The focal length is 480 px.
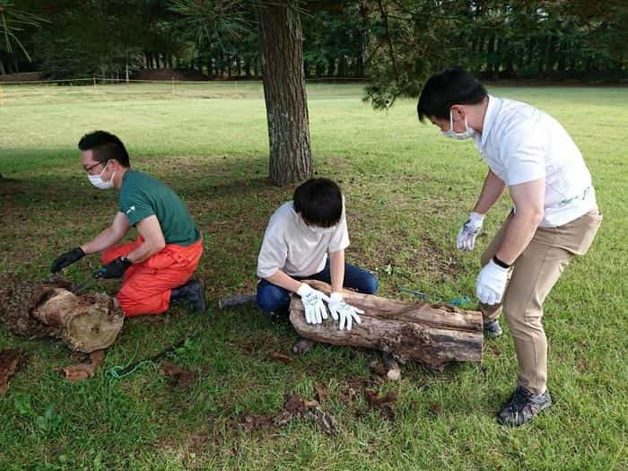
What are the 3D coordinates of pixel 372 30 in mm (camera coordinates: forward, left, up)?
(5781, -701, 2451)

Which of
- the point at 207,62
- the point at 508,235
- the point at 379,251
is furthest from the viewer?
the point at 207,62

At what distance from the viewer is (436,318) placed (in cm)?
247

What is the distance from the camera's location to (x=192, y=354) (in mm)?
2594

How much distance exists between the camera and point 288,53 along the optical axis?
17.2ft

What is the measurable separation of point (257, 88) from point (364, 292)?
30050 mm

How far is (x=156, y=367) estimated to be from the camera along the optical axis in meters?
2.50

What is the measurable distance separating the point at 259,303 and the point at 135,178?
1017 millimetres

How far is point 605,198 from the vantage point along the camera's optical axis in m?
5.40

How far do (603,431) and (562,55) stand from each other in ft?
128

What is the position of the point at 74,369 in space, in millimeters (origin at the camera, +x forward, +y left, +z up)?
(2471, 1219, -682)

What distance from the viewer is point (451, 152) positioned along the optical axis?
837 cm

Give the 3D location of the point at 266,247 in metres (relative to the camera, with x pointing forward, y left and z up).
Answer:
(2.60, 0.26, -0.06)

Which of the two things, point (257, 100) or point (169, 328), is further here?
point (257, 100)

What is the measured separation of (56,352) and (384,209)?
3.42 meters

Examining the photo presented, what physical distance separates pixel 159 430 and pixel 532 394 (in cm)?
167

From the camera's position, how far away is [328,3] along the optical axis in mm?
4863

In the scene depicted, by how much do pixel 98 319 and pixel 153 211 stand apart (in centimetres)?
67

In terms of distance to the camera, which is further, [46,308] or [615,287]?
[615,287]

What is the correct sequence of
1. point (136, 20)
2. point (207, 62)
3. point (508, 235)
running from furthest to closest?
point (207, 62) > point (136, 20) > point (508, 235)

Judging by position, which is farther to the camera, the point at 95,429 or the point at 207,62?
the point at 207,62

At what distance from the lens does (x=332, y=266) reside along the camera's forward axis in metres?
2.67

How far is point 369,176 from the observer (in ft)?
22.0
